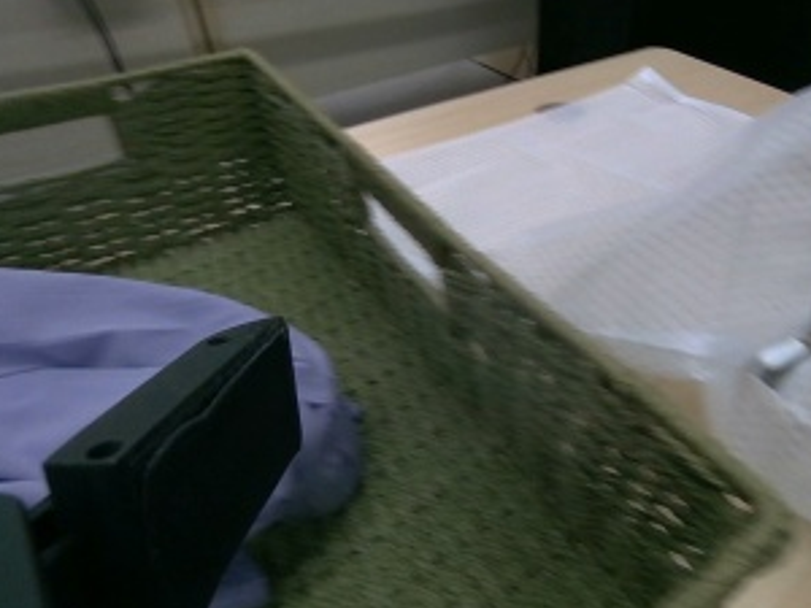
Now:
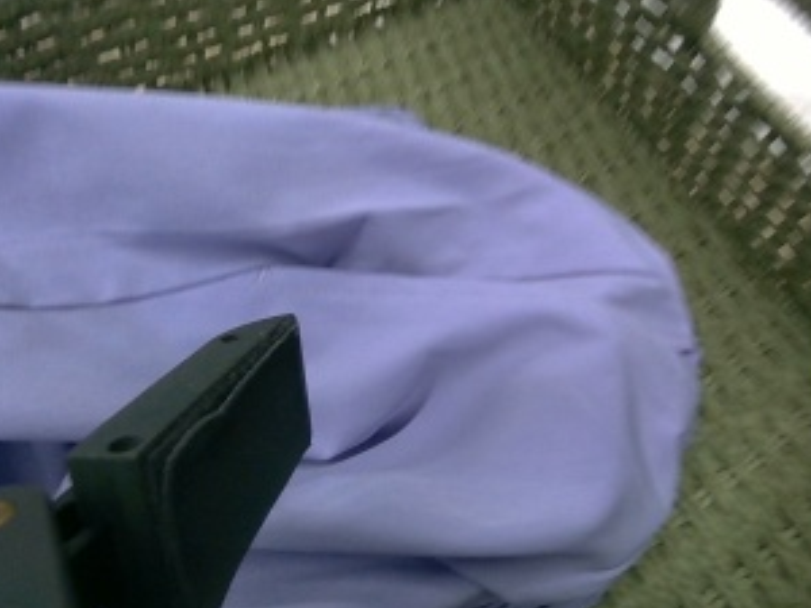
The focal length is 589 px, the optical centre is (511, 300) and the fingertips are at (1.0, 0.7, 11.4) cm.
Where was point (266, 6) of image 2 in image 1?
[115, 231]
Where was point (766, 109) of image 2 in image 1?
[397, 266]
